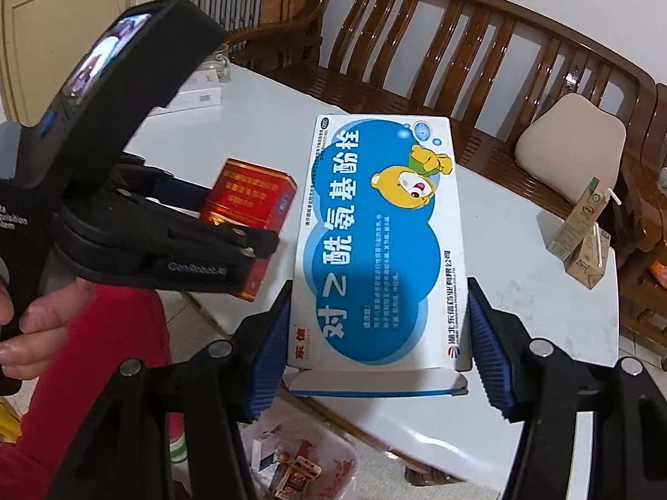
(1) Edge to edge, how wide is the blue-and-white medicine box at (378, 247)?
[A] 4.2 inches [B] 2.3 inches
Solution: B
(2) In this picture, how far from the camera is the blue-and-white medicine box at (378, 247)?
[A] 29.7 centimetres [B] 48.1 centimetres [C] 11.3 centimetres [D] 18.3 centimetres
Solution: C
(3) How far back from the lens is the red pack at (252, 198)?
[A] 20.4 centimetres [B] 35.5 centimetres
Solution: A
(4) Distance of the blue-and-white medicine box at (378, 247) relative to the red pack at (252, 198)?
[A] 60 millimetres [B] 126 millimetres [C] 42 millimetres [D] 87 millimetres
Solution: B
